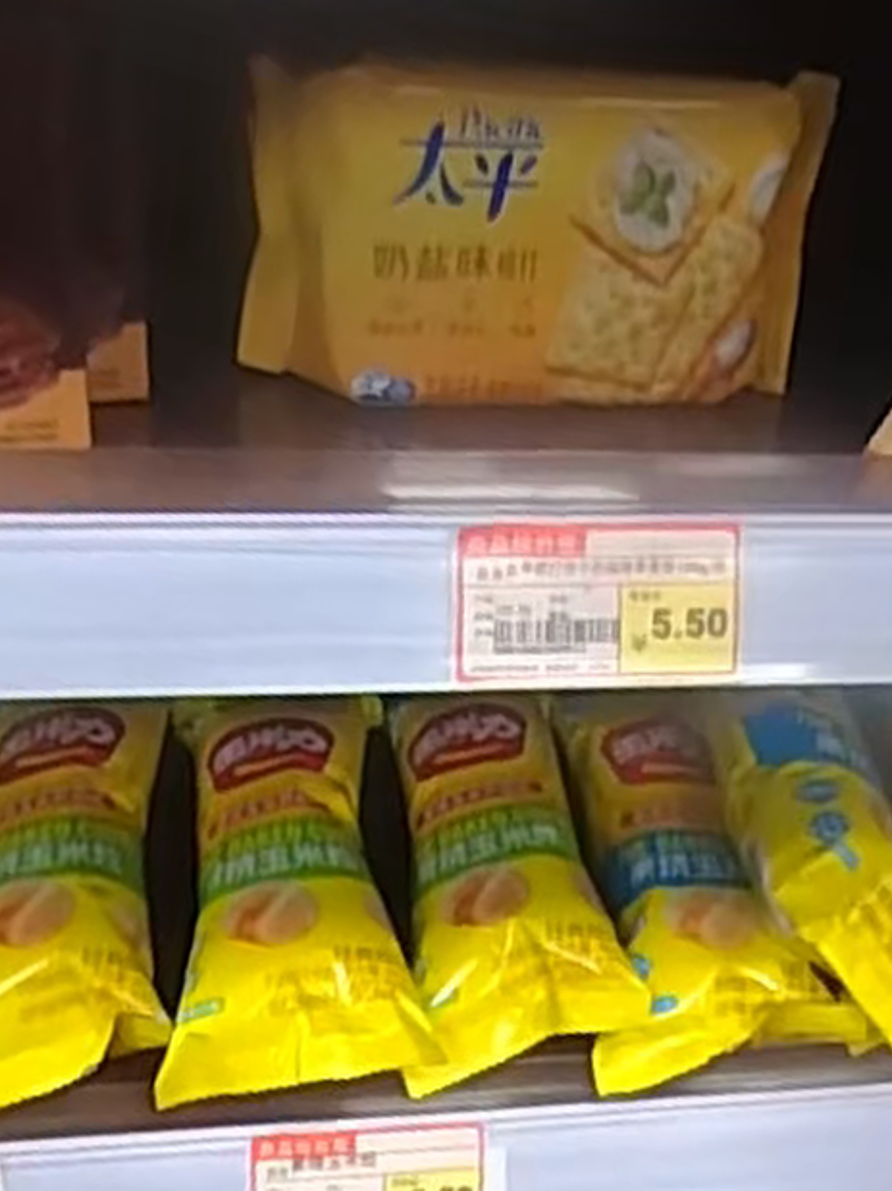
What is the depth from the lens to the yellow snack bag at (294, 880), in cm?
50.1
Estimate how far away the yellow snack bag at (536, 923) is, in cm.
51.4
